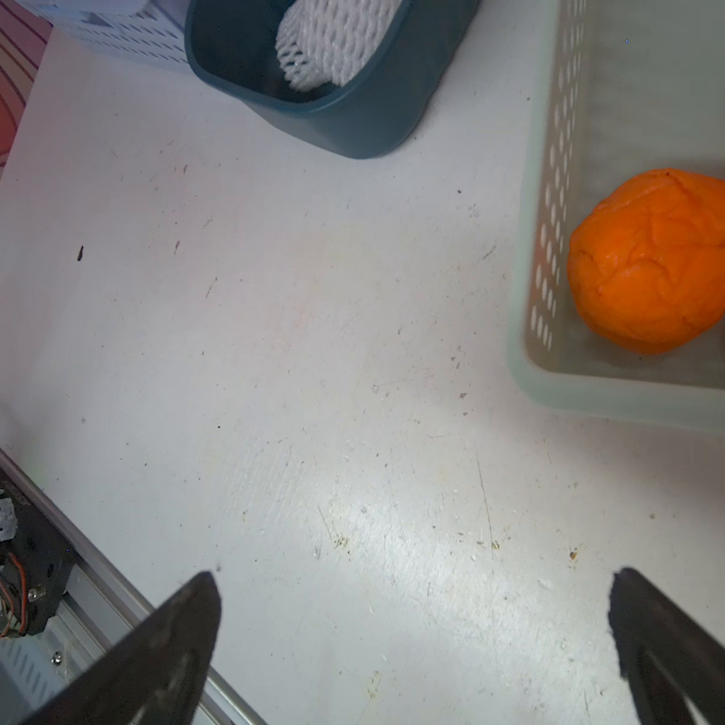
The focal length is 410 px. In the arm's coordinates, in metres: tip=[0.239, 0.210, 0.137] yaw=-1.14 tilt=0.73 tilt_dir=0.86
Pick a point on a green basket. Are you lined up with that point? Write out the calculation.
Green basket: pixel (548, 188)
Where the gripper would land if it went straight down: (507, 512)
Error right in the picture: about 0.031 m
Error up in the picture: about 0.121 m
Picture right, in the arm's axes = (cos(yaw), sin(yaw)) = (cos(-1.14), sin(-1.14)) = (0.418, -0.909)
Picture up, in the arm's axes = (-sin(yaw), cos(yaw)) = (0.909, 0.418)
Move = error right * picture right + error up * picture up = 0.031 * (0.418, -0.909) + 0.121 * (0.909, 0.418) = (0.123, 0.022) m
Target = tip + move = (0.239, 0.210) + (0.123, 0.022) = (0.362, 0.232) m
Distance to move = sqrt(0.123^2 + 0.022^2) = 0.125 m
Lined up (within 0.02 m)? 0.125 >= 0.02, so no
